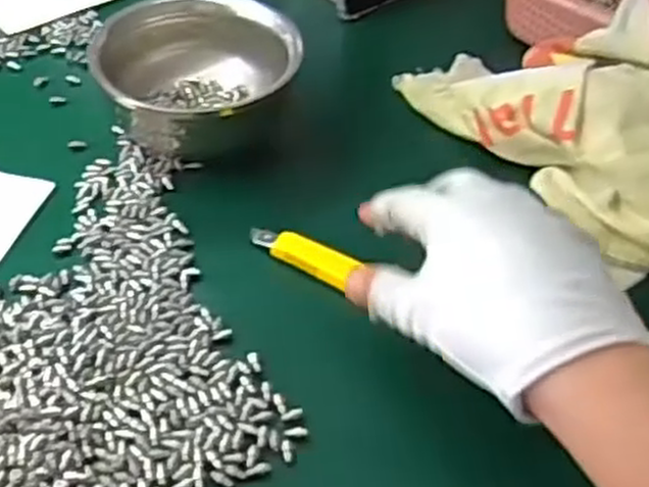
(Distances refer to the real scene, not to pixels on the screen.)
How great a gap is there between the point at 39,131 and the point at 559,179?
0.325 meters

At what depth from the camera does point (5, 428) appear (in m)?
0.345

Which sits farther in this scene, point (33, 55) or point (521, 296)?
point (33, 55)

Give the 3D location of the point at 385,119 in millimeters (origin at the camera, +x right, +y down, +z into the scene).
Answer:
(47, -103, 666)

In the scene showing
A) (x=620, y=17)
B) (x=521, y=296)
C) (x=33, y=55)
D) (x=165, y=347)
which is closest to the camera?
(x=521, y=296)

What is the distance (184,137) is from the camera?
464mm

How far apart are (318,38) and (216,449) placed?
0.402 meters

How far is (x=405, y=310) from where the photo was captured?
363 millimetres

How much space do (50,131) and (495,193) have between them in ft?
0.952

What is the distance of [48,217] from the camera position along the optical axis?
445 millimetres

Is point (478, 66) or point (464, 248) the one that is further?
point (478, 66)

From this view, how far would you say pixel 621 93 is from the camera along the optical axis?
458 mm

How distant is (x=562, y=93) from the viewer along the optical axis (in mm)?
477

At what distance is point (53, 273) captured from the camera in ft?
1.361

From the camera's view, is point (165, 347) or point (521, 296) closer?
point (521, 296)

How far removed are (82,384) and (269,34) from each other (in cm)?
24.4

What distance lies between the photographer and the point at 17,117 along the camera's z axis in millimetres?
510

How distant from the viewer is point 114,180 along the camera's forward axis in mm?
470

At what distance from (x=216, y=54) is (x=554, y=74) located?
20.1 centimetres

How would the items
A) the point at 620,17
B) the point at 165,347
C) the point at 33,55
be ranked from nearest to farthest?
1. the point at 165,347
2. the point at 620,17
3. the point at 33,55

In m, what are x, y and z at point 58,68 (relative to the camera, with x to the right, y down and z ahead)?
(-0.193, -0.127, 0.547)

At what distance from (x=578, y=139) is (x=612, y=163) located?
23 mm

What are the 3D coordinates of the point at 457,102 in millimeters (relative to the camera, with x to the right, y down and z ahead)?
(81, -90, 515)
